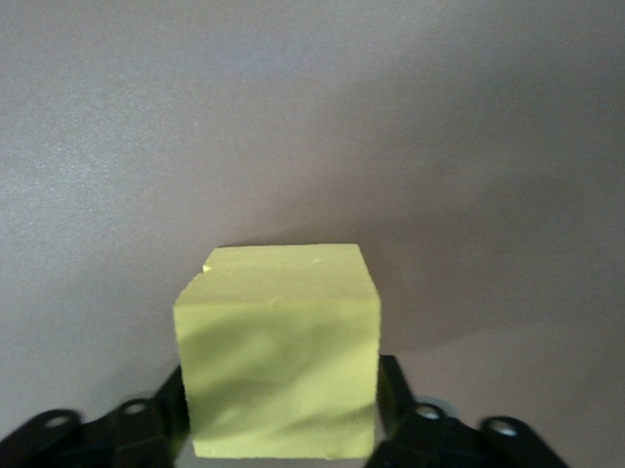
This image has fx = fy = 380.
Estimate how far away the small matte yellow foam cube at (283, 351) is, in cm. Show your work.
Real size ≈ 5.9 cm
Edges: (180, 351), (377, 351)
Apparent size = 377 − 180 = 197 px
Distance = focal length × real size / apparent size = 380 × 5.9 / 197 = 11.4 cm
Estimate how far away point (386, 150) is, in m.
0.154
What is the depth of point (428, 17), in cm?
14.0
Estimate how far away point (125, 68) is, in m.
0.144
